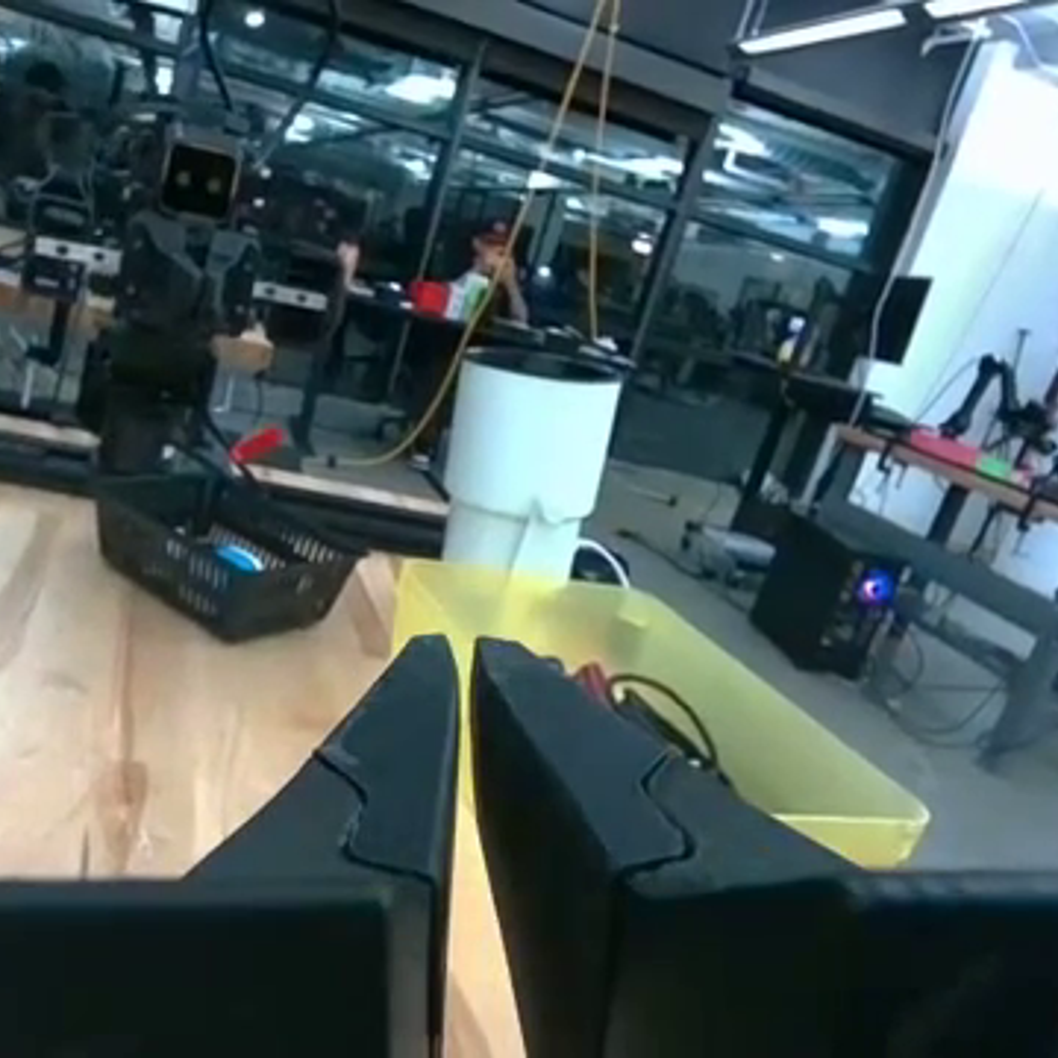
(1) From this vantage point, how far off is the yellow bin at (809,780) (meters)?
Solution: 0.482 m
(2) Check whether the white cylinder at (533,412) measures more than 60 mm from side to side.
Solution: Yes
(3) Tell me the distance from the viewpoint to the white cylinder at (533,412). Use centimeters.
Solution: 59.3 cm
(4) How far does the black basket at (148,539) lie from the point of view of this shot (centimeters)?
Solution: 57.9 cm
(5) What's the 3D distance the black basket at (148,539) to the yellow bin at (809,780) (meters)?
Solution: 0.390 m
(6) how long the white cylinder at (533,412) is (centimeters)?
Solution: 15.0 cm
